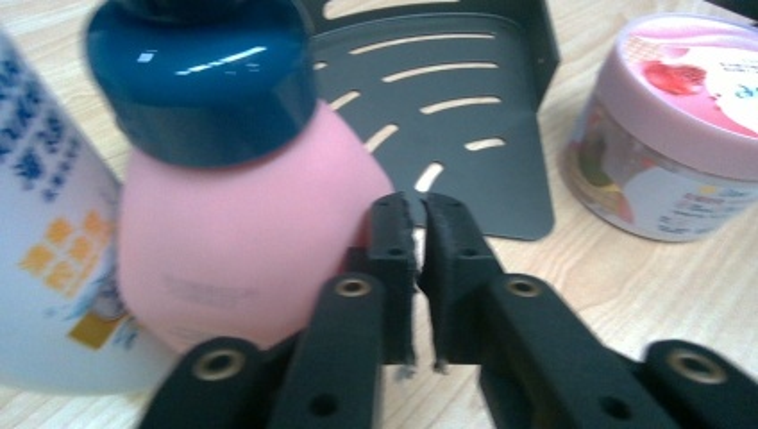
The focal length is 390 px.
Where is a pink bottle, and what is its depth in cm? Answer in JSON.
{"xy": [256, 181], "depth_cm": 8.9}
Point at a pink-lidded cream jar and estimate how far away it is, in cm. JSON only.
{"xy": [662, 154], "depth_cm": 16.4}
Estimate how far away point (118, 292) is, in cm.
10.7
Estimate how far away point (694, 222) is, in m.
0.182
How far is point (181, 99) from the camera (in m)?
0.074
